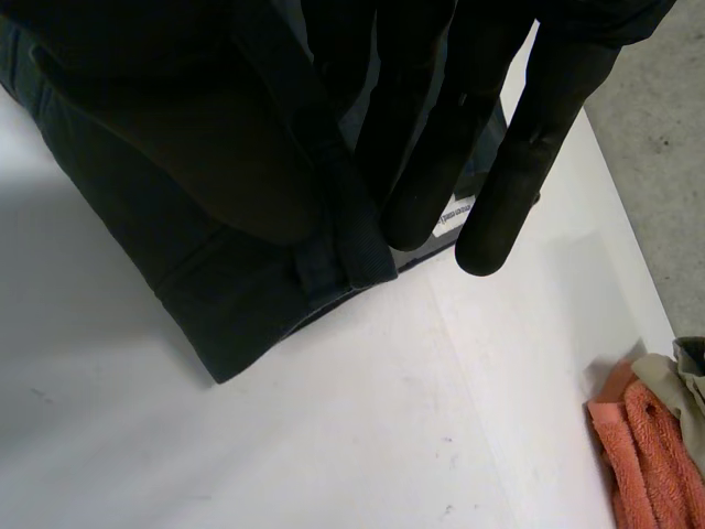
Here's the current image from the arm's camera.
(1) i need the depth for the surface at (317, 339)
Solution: 8.0 inches.
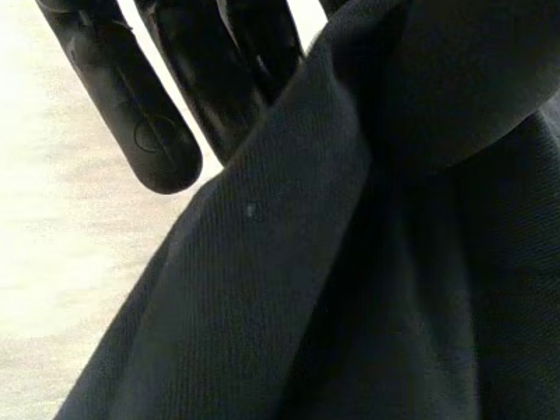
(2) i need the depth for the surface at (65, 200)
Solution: 22.1 inches.
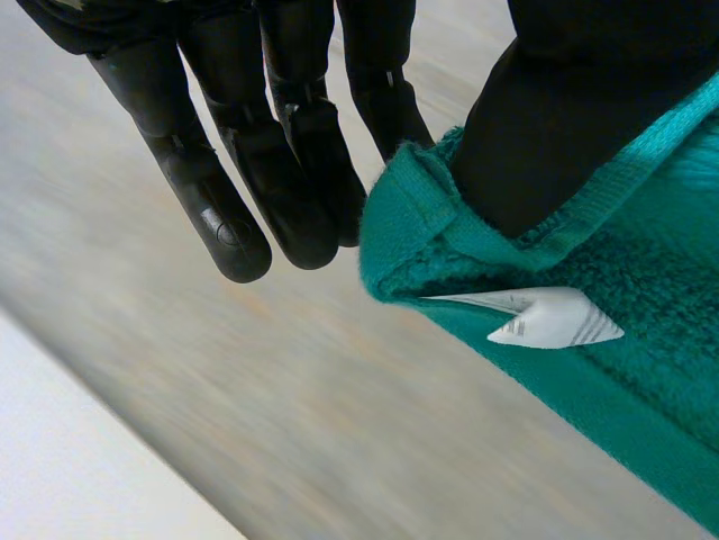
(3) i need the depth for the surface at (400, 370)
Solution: 20.5 inches.
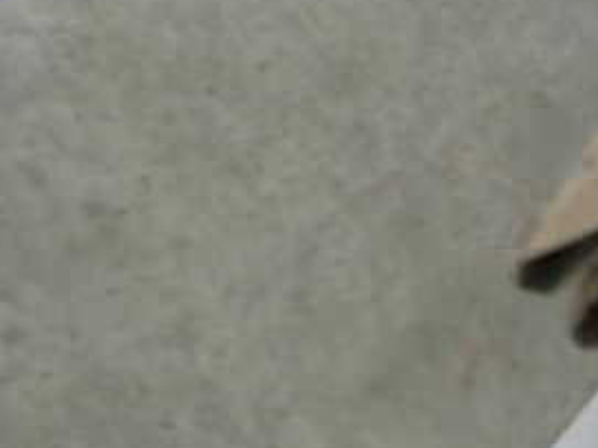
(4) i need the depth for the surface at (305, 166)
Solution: 30.4 inches.
